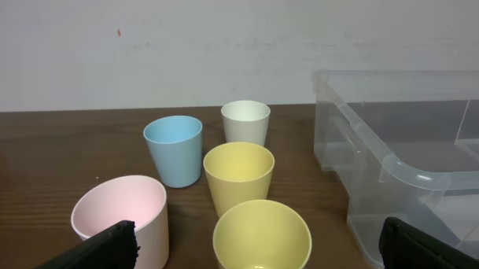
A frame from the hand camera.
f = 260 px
If image x increased to the left instead, would the x of the yellow cup @ column 238, row 162 minus the x of the pink cup @ column 128, row 199 be positive or negative?
Negative.
If the photo were rotated 180 degrees, which side of the pink cup @ column 128, row 199 would the yellow cup @ column 238, row 162 be on, right or left?
Left.
